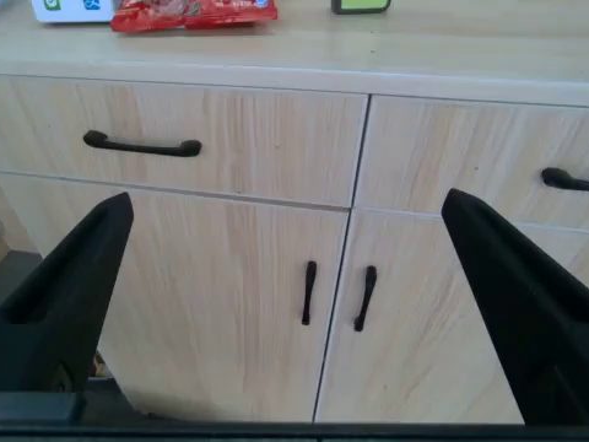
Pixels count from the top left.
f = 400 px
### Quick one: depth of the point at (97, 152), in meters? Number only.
0.434

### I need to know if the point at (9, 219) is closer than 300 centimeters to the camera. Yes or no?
yes

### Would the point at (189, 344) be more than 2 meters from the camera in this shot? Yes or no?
no

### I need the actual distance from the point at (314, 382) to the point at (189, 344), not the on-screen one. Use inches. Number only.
9.3

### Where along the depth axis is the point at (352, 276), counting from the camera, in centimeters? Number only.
52.5

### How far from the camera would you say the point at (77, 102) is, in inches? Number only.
15.4

